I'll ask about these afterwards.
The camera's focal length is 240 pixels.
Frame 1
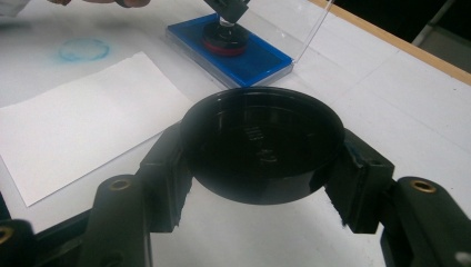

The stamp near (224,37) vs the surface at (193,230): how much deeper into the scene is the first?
10.3 cm

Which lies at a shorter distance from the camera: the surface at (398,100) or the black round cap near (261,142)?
The black round cap near (261,142)

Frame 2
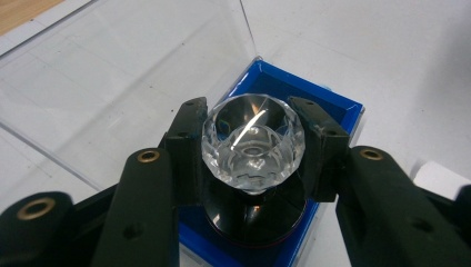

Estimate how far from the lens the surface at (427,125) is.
17.5 cm

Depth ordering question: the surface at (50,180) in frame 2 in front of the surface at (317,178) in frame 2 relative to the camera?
No

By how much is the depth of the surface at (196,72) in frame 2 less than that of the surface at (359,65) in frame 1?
13.2 cm

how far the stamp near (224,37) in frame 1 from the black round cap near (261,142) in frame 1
18.8 cm

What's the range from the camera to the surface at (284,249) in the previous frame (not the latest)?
16.1 cm

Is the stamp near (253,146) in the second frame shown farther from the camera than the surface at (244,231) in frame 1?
No

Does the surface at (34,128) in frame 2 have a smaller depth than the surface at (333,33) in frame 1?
Yes

